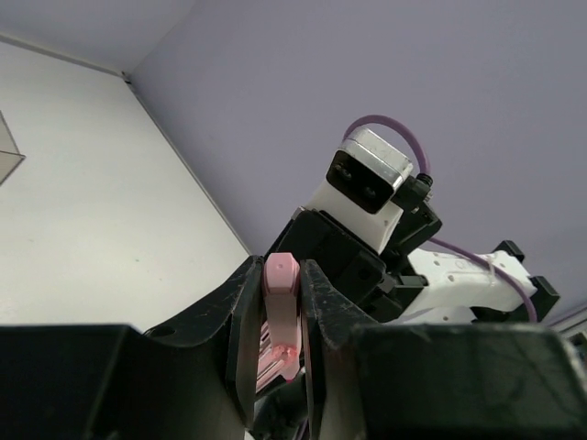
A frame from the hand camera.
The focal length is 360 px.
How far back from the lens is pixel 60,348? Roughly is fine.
About 3 centimetres.

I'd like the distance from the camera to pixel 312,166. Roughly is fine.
About 81 centimetres from the camera.

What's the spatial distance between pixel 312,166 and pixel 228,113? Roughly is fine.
Estimated: 24 centimetres.

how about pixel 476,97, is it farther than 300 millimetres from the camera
yes

